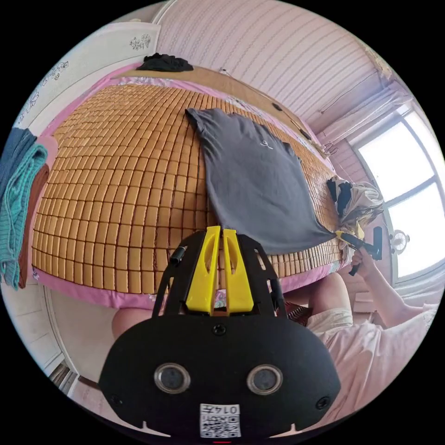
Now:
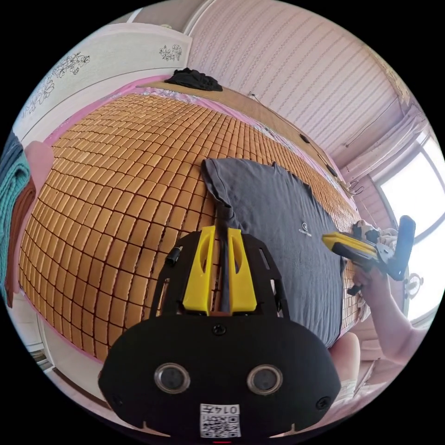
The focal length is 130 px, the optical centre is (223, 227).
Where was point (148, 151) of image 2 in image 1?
[141, 129]
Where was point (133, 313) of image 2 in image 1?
[147, 236]
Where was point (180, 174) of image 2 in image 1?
[168, 142]
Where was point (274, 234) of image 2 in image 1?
[246, 178]
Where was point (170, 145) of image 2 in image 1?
[157, 122]
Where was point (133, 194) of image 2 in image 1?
[137, 157]
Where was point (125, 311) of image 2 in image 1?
[141, 236]
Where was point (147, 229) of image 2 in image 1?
[152, 178]
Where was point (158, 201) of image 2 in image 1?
[157, 160]
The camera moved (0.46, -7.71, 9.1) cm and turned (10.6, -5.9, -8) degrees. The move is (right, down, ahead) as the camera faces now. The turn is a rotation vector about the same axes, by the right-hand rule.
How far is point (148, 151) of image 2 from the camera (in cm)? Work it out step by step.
In image 1: (141, 129)
Lens distortion: too large to triangulate
Depth ≈ 23.7 cm
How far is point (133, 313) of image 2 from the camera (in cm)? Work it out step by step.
In image 1: (147, 236)
Lens distortion: too large to triangulate
Depth ≈ 12.6 cm
